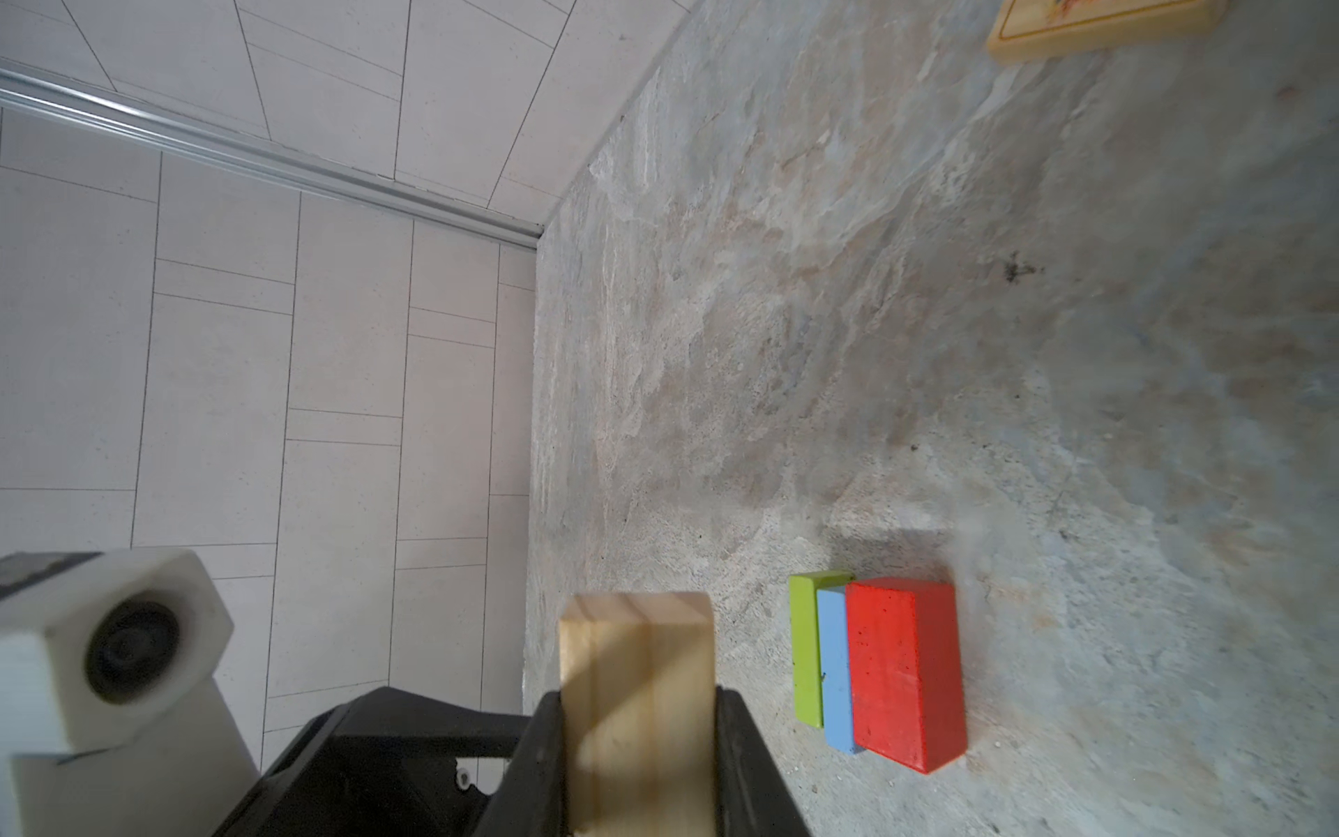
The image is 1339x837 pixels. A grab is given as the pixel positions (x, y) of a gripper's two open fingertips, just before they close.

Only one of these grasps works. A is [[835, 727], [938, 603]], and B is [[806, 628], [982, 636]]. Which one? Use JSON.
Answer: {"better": "B", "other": "finger_hits_object"}

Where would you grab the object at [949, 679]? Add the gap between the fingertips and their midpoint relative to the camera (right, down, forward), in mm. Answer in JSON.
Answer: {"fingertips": [[852, 545], [880, 772]], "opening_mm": 89, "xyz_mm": [98, 85, 210]}

